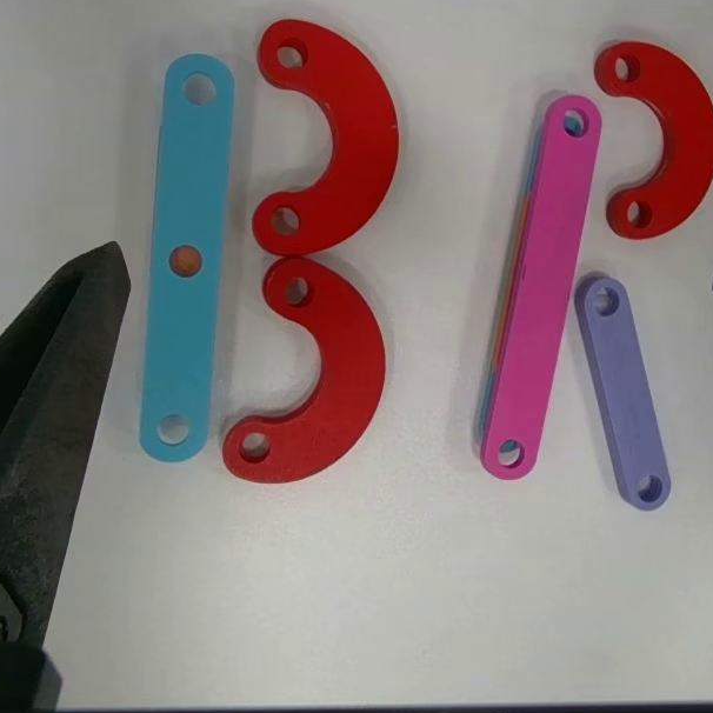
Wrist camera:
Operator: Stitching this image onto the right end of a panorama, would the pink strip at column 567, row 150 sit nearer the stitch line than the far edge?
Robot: no
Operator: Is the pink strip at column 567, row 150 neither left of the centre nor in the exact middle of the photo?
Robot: yes
